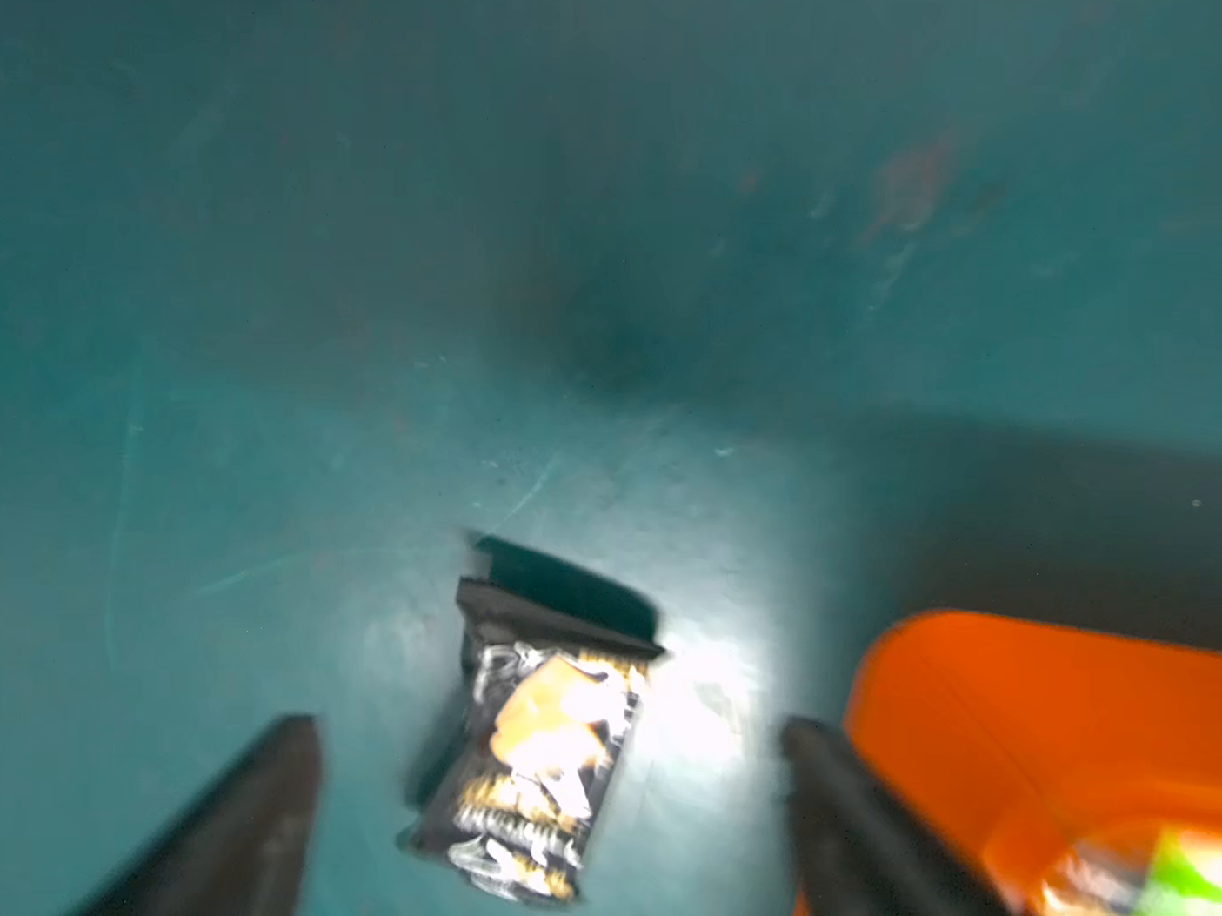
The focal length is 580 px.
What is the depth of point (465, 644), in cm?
14.3
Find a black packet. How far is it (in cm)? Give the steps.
Position in the image: (557, 673)
Edge pixels: (468, 880), (562, 614)
Size in the image = sqrt((562 - 468)^2 + (880 - 614)^2) = 282 px
Physical size ≈ 6.7 cm
Depth = focal length * physical size / size in the image = 580 * 6.7 / 282 = 13.8 cm
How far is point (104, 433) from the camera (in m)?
0.152
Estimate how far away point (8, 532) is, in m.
0.160
